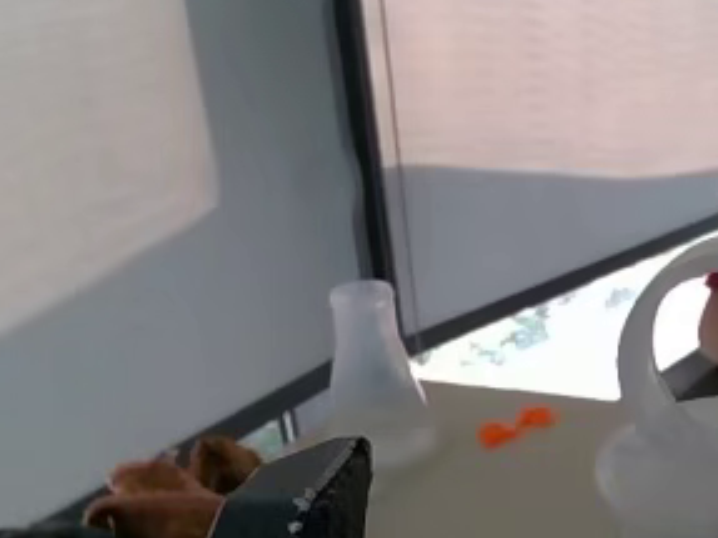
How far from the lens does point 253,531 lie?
0.07 meters

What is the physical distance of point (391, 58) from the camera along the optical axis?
1169 mm

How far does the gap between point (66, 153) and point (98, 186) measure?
0.04 meters

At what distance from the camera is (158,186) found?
95.4 centimetres

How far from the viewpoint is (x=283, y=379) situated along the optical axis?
1088mm

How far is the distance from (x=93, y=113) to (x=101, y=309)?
0.17m

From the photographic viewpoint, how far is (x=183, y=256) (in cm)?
97.6

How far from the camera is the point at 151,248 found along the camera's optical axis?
3.107 ft

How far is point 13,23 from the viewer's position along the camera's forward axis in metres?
0.84

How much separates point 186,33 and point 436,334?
0.48 metres

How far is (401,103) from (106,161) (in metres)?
0.40

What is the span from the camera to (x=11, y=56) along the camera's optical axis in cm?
84.1

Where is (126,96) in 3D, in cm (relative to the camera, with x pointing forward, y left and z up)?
(92.4, 20.1, 14.8)

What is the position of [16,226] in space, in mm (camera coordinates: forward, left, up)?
(843, 273, 31)

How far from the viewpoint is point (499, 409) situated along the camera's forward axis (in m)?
0.79

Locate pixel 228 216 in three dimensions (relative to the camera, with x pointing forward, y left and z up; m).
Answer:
(1.021, 0.127, 0.049)
